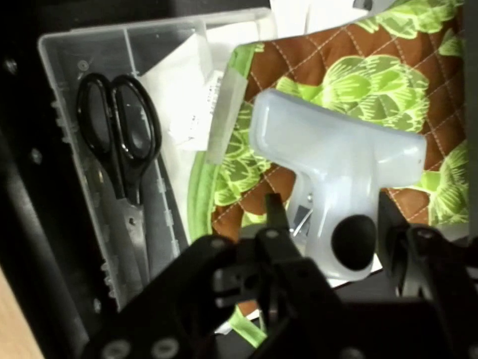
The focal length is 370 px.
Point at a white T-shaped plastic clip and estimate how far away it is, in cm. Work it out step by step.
Position in the image: (351, 157)
Opposite edges: (305, 244), (345, 115)
Span in pixels = √((345 − 305)² + (244 − 115)²) = 135 px
Real span ≈ 6.0 cm
Distance = focal length × real span / span in pixels = 370 × 6.0 / 135 = 16.4 cm
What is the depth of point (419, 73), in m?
0.222
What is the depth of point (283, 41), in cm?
20.2
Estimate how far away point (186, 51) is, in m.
0.236
